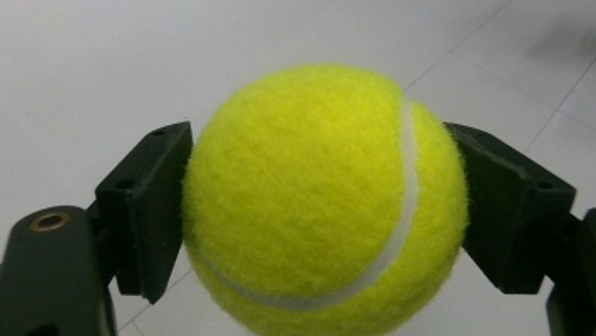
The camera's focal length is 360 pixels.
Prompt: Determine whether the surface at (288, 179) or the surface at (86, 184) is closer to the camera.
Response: The surface at (288, 179).

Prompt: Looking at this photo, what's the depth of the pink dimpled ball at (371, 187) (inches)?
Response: No pink dimpled ball in view, so I can't say.

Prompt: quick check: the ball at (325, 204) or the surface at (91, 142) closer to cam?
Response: The ball at (325, 204).

